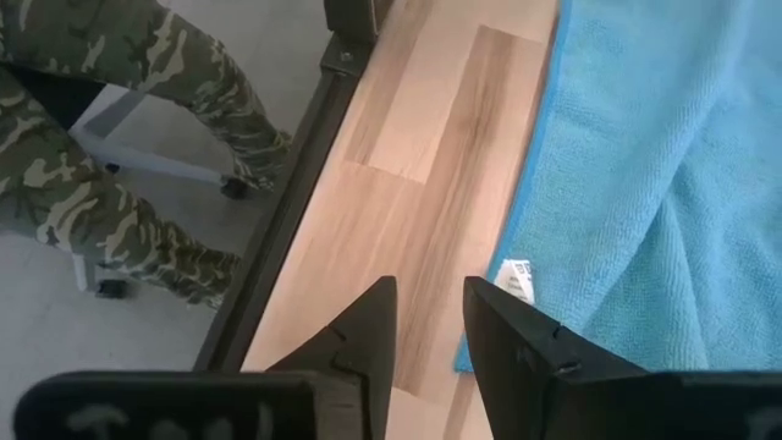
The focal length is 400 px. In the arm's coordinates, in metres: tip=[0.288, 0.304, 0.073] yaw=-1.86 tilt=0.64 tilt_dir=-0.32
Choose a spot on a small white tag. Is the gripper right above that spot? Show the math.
Small white tag: pixel (515, 276)
Going straight down, the gripper lands at: (411, 310)
Offset right in the image: about 0.051 m
Offset up in the image: about 0.016 m
Image right, in the arm's axes = (cos(yaw), sin(yaw)) = (cos(-1.86), sin(-1.86)) = (-0.285, -0.958)
Image up, in the arm's axes = (-sin(yaw), cos(yaw)) = (0.958, -0.285)
Move = offset right * image right + offset up * image up = 0.051 * (-0.285, -0.958) + 0.016 * (0.958, -0.285) = (0.001, -0.053) m
Target = tip + move = (0.288, 0.304) + (0.001, -0.053) = (0.289, 0.251) m
Length of the move = sqrt(0.001^2 + (-0.053)^2) = 0.053 m
Lined up (within 0.02 m)? 0.053 >= 0.02, so no
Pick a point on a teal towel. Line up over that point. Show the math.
Teal towel: pixel (644, 225)
Going straight down, the gripper lands at: (411, 310)
Offset right in the image: about 0.115 m
Offset up in the image: about 0.041 m
Image right, in the arm's axes = (cos(yaw), sin(yaw)) = (cos(-1.86), sin(-1.86)) = (-0.285, -0.958)
Image up, in the arm's axes = (-sin(yaw), cos(yaw)) = (0.958, -0.285)
Move = offset right * image right + offset up * image up = 0.115 * (-0.285, -0.958) + 0.041 * (0.958, -0.285) = (0.007, -0.122) m
Target = tip + move = (0.288, 0.304) + (0.007, -0.122) = (0.295, 0.182) m
Length of the move = sqrt(0.007^2 + (-0.122)^2) = 0.122 m
Lined up already (within 0.02 m)? 0.122 >= 0.02, so no
